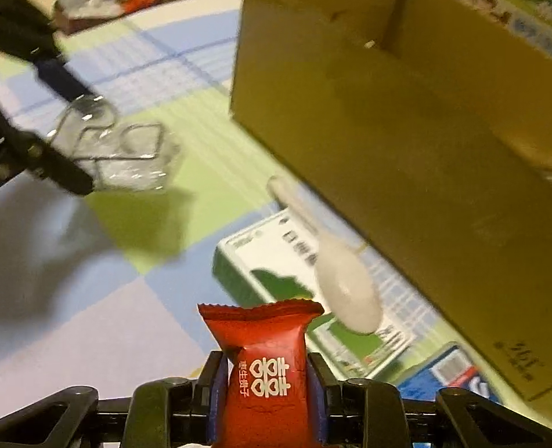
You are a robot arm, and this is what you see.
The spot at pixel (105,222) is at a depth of 0.276 meters.
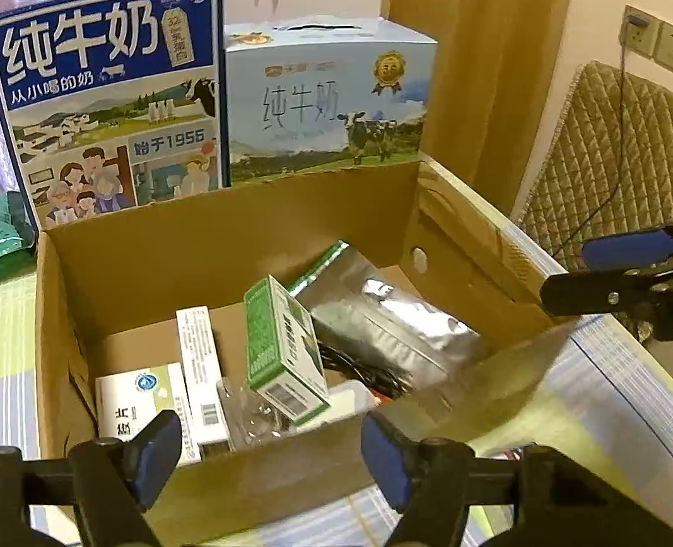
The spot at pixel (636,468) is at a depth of 0.345 meters.
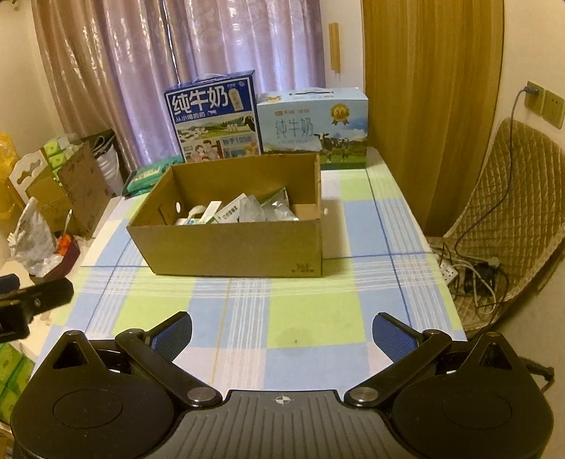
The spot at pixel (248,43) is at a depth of 1.253 meters.
